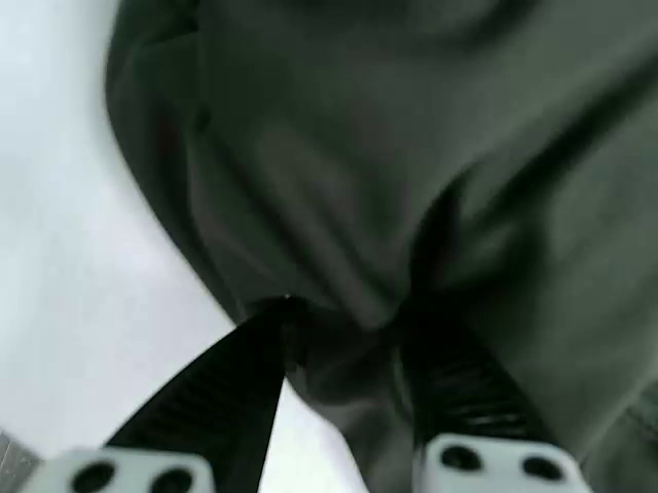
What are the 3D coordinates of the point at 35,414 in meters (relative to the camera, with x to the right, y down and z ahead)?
(-0.118, 0.068, 0.187)

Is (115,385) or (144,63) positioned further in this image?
(115,385)

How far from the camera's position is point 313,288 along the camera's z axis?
126mm

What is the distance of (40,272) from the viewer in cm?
17.1

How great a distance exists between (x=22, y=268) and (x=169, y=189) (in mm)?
79

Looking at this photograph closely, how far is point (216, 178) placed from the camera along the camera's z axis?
4.81 inches

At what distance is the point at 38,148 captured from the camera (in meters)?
0.160

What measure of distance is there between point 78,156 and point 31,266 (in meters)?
0.048

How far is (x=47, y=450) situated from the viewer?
19.0 centimetres

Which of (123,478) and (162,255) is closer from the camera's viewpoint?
(123,478)

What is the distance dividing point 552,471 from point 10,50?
7.49 inches

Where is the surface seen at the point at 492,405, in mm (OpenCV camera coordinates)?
(31, 30, 88)

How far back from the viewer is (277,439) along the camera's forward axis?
0.165m

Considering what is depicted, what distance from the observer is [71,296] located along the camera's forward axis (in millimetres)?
170

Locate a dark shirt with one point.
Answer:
(391, 154)

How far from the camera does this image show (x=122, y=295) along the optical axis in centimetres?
16.5

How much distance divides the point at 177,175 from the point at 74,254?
0.201ft

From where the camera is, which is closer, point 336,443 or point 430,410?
point 430,410
